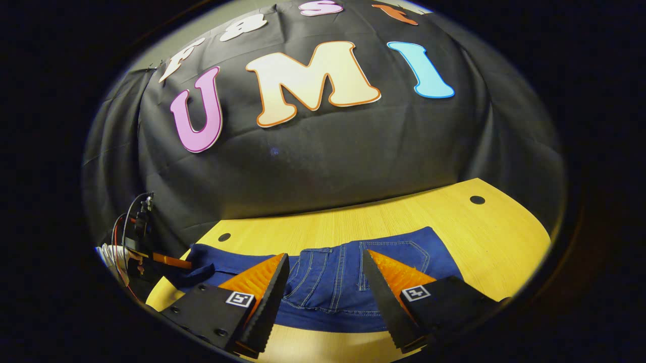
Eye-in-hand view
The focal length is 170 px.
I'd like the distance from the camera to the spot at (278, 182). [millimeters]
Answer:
The depth is 518 millimeters.
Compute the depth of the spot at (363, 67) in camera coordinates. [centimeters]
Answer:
I'd estimate 35.3 centimeters.
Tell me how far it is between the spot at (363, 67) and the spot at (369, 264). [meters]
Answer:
Just about 0.547 meters.
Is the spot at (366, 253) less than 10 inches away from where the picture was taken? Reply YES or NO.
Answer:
YES.
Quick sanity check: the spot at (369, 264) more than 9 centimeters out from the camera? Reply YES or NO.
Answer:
YES.
